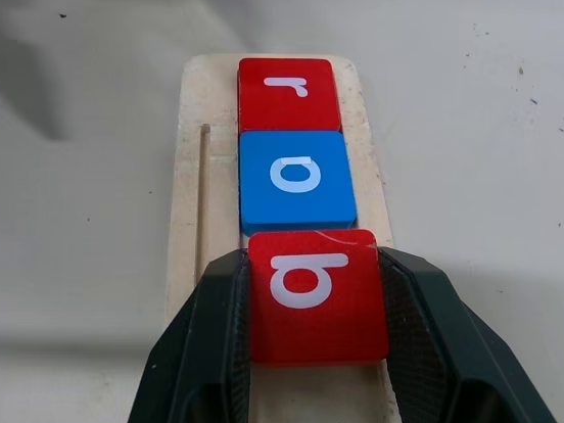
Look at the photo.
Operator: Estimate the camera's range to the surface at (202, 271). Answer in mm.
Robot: 106 mm
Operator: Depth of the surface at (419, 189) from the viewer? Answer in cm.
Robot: 12.6 cm
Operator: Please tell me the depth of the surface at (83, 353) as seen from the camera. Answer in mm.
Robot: 96 mm
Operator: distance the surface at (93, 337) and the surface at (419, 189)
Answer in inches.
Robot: 4.0 in
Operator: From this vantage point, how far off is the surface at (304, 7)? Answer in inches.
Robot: 6.5 in
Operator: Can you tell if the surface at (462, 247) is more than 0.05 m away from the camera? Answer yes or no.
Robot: Yes
